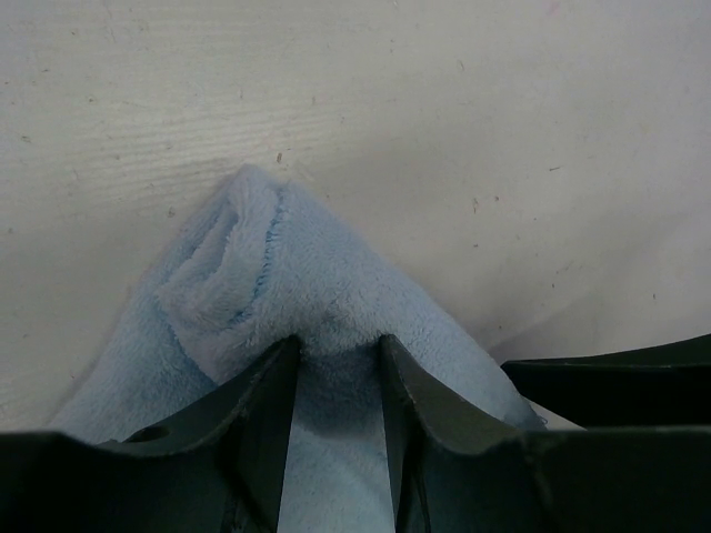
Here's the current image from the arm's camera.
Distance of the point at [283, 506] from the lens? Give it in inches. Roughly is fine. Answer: 7in.
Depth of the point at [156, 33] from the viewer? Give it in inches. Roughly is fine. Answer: 5in.
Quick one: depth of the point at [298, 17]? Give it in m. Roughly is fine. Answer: 0.16m.
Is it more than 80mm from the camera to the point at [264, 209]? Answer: Yes.
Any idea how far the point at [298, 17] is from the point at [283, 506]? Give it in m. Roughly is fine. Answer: 0.19m.
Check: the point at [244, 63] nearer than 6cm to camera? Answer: No.
